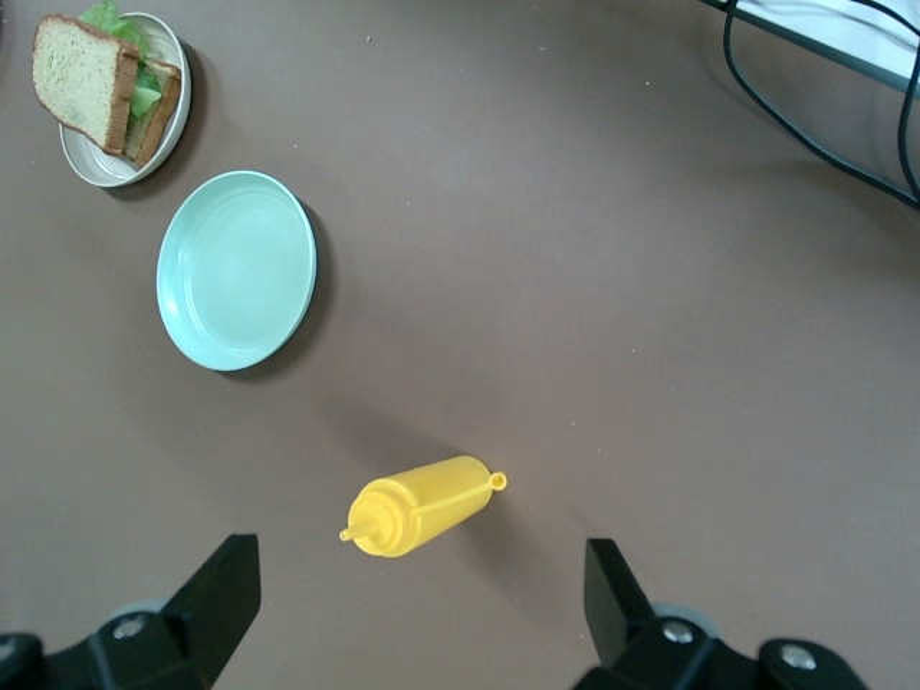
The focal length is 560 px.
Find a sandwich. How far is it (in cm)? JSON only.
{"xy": [104, 86], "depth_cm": 56.9}
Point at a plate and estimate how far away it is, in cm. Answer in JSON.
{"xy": [237, 252], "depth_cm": 56.6}
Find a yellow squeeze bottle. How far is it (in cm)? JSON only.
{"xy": [400, 511], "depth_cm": 32.5}
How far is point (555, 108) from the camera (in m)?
0.460
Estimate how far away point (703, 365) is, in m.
0.404
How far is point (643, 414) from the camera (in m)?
0.417
